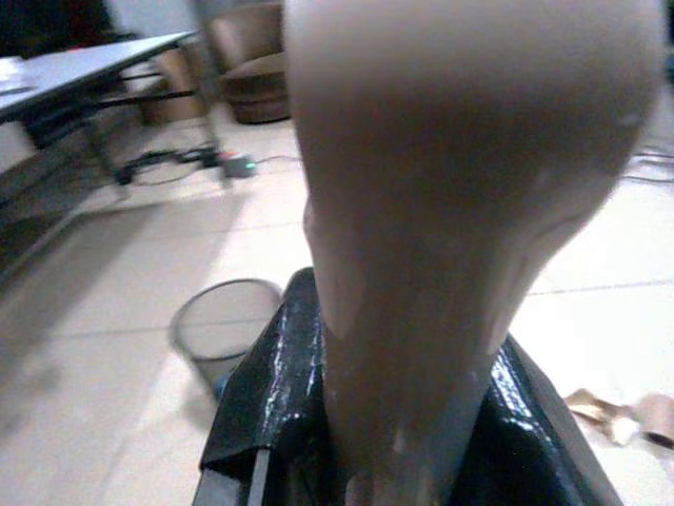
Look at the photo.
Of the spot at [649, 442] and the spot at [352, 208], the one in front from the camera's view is the spot at [352, 208].
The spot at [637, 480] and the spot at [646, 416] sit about 5.1 inches from each other.
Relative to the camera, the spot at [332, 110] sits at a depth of 2.3 inches.
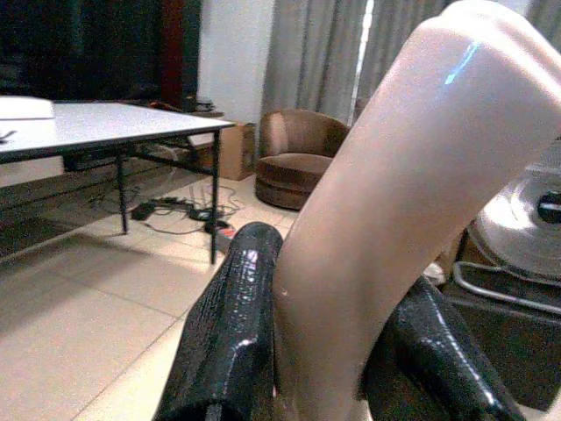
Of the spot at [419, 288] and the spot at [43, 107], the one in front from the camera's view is the spot at [419, 288].
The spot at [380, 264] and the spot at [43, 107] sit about 47.7 inches from each other.
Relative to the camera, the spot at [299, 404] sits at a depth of 2.8 inches.
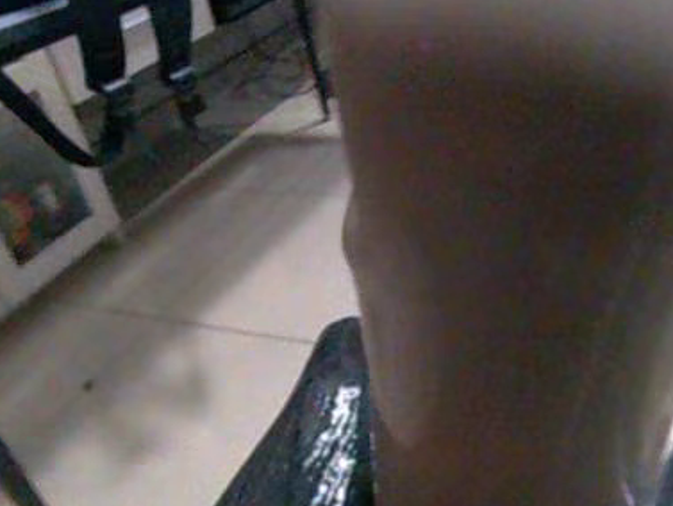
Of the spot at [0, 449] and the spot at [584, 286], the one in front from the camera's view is the spot at [584, 286].
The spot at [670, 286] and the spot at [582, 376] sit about 0.4 inches from each other.
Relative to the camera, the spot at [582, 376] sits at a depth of 2.3 inches.
